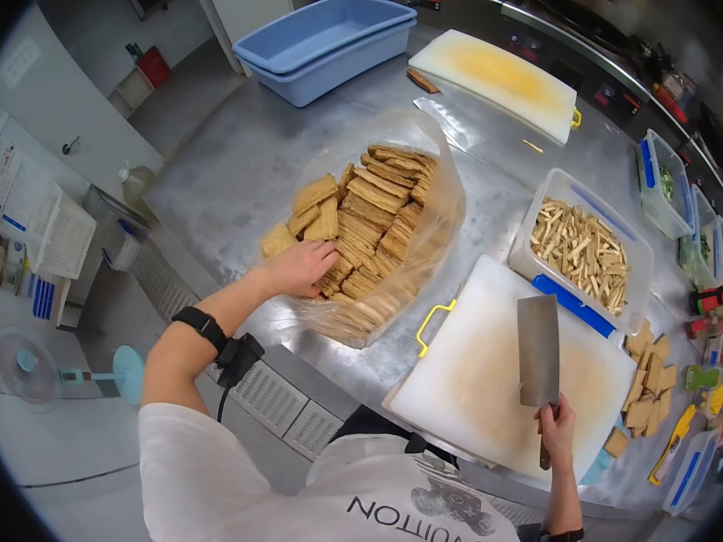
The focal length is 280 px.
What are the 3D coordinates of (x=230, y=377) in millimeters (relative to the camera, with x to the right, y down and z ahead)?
(-153, 125, 281)

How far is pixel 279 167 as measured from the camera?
624 millimetres

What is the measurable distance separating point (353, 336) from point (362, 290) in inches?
3.12

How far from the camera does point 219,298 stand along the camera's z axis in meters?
0.32

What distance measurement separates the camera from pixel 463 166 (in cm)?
58.7

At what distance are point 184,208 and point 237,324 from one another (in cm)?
51.9

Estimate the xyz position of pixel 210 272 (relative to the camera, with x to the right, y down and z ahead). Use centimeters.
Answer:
(-35.7, 0.8, 58.8)

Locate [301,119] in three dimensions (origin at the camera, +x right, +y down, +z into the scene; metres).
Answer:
(-0.169, -0.412, 0.667)

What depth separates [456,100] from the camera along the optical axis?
63.6cm

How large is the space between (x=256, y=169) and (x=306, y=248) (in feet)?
1.12

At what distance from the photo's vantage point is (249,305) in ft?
1.13

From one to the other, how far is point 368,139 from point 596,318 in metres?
0.63

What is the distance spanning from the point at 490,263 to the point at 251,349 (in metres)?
0.46

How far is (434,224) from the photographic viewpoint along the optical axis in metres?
0.35

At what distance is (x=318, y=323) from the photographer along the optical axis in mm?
452

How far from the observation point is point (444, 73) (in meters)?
0.67

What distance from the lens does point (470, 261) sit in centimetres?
53.3

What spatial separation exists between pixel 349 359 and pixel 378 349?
5.9 centimetres
